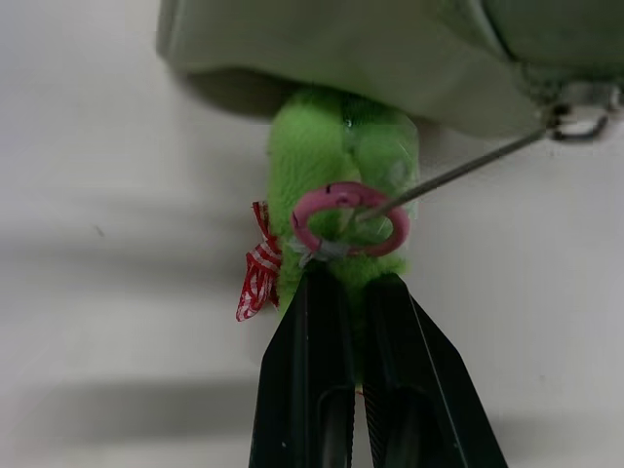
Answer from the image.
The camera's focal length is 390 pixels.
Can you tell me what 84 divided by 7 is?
84 divided by 7 is 12.
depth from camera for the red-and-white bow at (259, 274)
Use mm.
~101 millimetres
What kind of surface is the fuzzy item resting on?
A plain, whitish surface
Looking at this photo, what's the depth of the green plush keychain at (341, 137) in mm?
~86 millimetres
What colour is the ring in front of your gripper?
The ring is pink.
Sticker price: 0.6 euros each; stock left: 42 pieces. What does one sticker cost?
One sticker costs 0.6 euros.
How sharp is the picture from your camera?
Somewhat blurry and grainy
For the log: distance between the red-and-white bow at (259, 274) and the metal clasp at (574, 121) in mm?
~75 millimetres
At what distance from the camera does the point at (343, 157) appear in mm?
~85 millimetres
